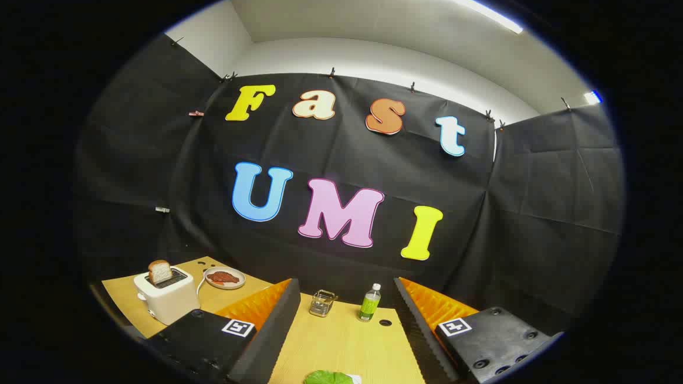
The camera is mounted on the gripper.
(1) Camera distance of the spot at [338, 83]? Measure in cm.
Solution: 94.4
(2) Please determine how far apart the spot at [384, 129] and the spot at [233, 268] are. Measure in cm.
Solution: 115.0
(3) Quick one: depth of the spot at [492, 282]? Measure in cm.
Solution: 62.2
